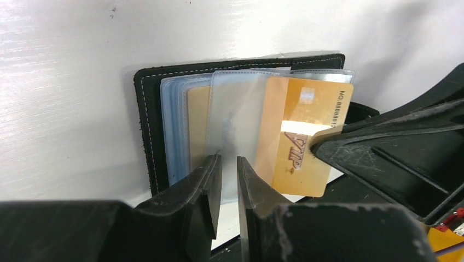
As seen in the photo, from the black card holder at (149, 76) the gripper is off to the right.
For the gold credit card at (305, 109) to get to the black card holder at (149, 76), it must be dragged across the image to the left.
